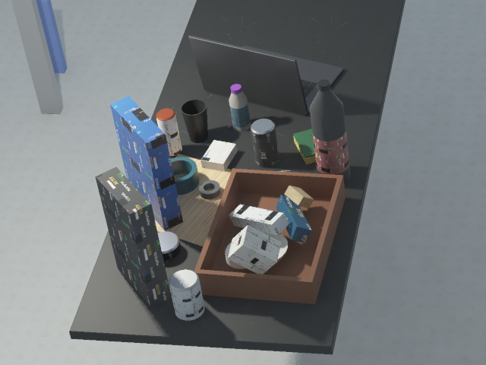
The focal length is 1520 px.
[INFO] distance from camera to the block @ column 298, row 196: 12.8 feet
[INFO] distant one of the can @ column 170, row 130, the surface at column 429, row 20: The surface at column 429, row 20
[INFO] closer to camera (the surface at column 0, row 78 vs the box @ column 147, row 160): The box @ column 147, row 160
